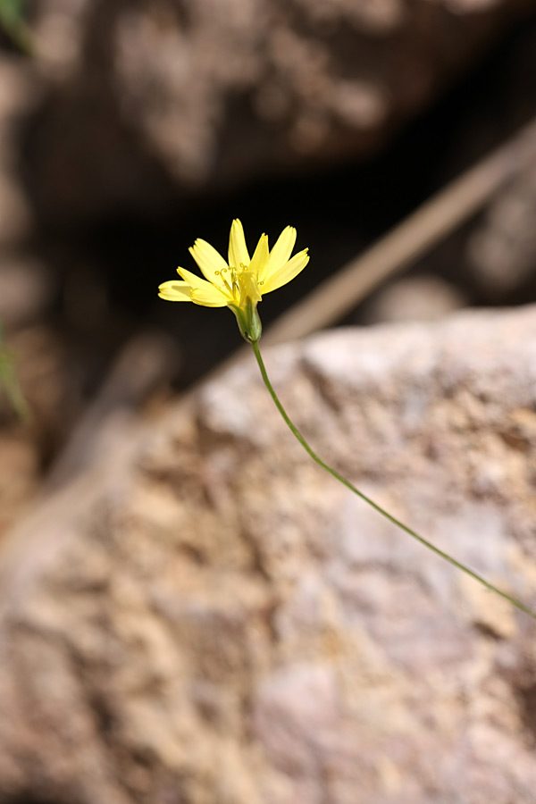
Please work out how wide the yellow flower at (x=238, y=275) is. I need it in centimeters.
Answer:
1.5 centimeters
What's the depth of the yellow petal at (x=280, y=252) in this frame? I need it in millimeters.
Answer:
114 millimeters
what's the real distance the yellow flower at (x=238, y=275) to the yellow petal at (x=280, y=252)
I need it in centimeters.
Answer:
0.5 centimeters
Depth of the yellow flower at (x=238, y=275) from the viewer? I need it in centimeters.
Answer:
11.3 centimeters
